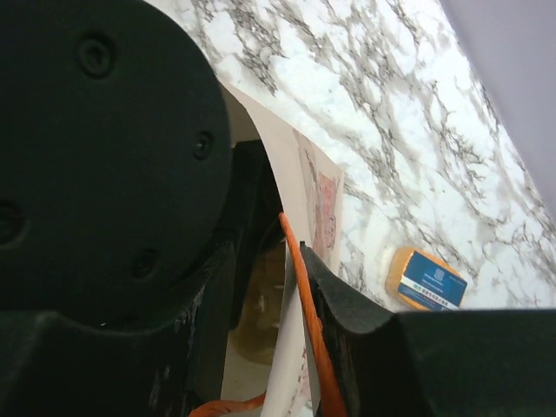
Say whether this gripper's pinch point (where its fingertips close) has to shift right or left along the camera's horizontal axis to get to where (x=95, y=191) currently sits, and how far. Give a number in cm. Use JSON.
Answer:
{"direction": "left", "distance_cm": 2.5}

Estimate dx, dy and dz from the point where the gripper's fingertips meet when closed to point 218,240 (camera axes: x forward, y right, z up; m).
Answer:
(0.021, -0.025, 0.005)

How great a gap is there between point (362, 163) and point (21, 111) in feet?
1.525

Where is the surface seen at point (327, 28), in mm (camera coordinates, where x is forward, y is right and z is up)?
(481, 66, 258)

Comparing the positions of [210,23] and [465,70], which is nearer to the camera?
[210,23]

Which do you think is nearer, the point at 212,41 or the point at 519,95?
the point at 212,41

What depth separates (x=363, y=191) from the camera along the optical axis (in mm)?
479

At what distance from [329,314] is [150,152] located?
5.2 cm

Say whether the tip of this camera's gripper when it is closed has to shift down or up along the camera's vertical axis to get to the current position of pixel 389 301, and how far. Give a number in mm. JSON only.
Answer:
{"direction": "down", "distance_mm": 108}

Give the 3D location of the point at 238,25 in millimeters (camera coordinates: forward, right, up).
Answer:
(445, -55, 243)

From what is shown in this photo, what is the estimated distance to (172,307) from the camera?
0.083 meters

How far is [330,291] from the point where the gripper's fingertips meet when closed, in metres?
0.059

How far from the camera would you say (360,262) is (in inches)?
18.49

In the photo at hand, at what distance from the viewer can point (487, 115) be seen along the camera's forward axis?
551 millimetres

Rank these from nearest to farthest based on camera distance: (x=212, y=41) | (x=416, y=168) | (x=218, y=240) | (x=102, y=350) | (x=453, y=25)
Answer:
(x=102, y=350)
(x=218, y=240)
(x=212, y=41)
(x=416, y=168)
(x=453, y=25)

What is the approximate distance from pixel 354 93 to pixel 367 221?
0.604 ft

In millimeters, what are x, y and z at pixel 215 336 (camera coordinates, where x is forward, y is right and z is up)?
(109, -21, -40)

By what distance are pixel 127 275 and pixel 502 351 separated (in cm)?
6.1

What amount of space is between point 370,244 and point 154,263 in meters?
0.433

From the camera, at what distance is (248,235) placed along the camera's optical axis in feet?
0.569

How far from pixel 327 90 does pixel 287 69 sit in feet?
0.201

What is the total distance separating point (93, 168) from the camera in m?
0.055

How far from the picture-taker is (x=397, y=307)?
0.480 metres

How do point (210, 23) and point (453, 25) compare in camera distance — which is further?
point (453, 25)

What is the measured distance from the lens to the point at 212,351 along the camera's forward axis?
103mm

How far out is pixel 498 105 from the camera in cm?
55.5

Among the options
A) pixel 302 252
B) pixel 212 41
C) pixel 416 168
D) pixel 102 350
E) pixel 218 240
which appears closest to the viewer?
pixel 102 350
